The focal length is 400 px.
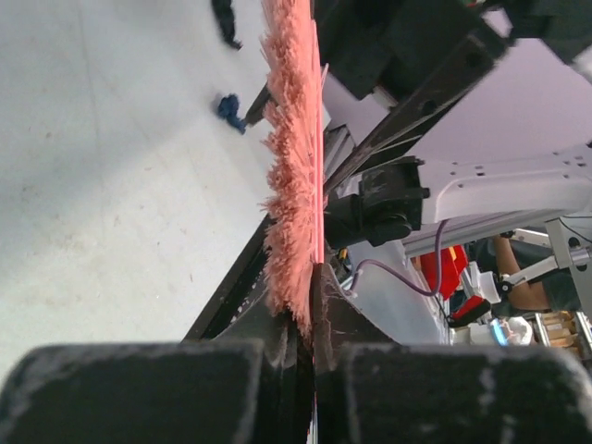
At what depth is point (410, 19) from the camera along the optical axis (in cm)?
22.0

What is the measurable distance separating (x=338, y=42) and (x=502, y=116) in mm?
549

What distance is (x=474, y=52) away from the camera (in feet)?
0.653

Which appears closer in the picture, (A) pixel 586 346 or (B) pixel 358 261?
(B) pixel 358 261

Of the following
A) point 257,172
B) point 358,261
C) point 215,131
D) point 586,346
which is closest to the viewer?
point 215,131

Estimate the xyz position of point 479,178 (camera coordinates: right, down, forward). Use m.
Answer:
(0.200, -0.047, 0.423)

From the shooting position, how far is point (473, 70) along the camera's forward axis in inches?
8.02

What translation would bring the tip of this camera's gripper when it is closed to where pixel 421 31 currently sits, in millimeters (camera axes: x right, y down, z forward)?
(65, -125, 71)

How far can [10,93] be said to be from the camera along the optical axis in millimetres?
254

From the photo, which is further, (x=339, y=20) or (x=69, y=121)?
(x=69, y=121)

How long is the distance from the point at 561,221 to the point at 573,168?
0.586 m

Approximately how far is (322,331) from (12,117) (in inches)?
10.26

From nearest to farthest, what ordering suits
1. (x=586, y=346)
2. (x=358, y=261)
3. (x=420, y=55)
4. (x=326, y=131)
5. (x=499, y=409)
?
(x=499, y=409)
(x=420, y=55)
(x=358, y=261)
(x=326, y=131)
(x=586, y=346)

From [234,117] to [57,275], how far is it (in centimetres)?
26.3

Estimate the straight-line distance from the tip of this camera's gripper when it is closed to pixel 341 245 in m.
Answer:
0.368

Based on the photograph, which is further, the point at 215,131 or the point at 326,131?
the point at 326,131

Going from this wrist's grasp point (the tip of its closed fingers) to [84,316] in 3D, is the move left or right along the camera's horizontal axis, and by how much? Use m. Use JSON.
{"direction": "left", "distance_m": 0.135}

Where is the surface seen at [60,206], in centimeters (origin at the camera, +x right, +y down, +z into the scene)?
(-14.9, -1.0, 25.8)

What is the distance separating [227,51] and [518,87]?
48.6cm

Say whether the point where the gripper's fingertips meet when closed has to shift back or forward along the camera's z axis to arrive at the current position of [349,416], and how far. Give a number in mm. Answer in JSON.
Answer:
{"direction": "back", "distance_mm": 118}

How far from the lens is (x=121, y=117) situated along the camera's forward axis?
0.321 meters

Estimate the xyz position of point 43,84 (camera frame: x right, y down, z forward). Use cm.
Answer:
(-16.9, -9.2, 27.4)

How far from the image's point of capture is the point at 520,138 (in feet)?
2.274

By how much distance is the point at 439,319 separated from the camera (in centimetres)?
92.8

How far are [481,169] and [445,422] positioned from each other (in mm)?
450

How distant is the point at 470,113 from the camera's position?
69.5 cm

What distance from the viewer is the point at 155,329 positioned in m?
0.287
